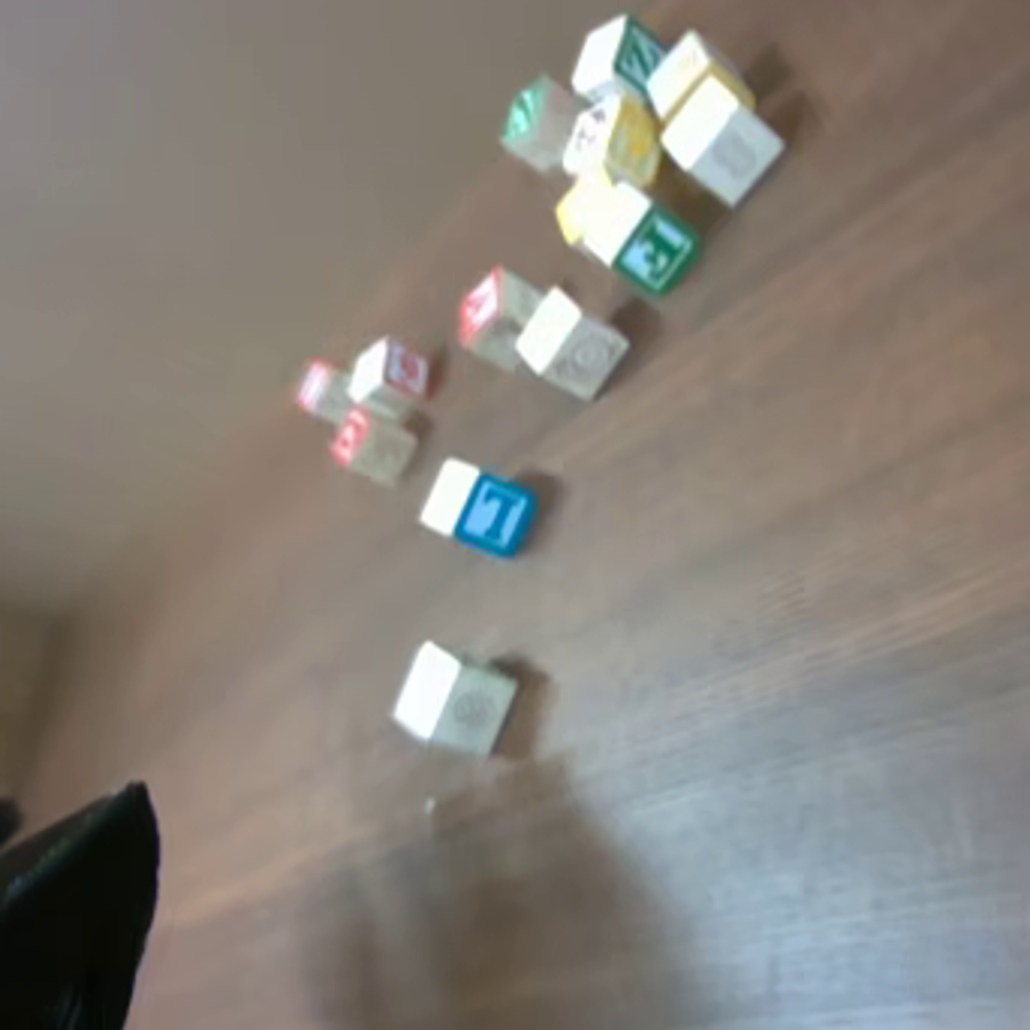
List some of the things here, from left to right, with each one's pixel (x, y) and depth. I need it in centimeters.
white cube block: [323, 393], 57.9 cm
white cube block: [368, 444], 50.6 cm
white cube block: [390, 377], 51.9 cm
white cube block: [447, 700], 35.5 cm
blue letter block: [498, 513], 40.2 cm
white cube block: [501, 302], 44.2 cm
white cube block: [540, 121], 49.2 cm
white cube block: [561, 344], 38.8 cm
white cube block: [621, 52], 44.5 cm
green letter block: [639, 52], 44.9 cm
green letter block: [661, 248], 38.5 cm
white cube block: [694, 58], 38.7 cm
white cube block: [715, 137], 36.2 cm

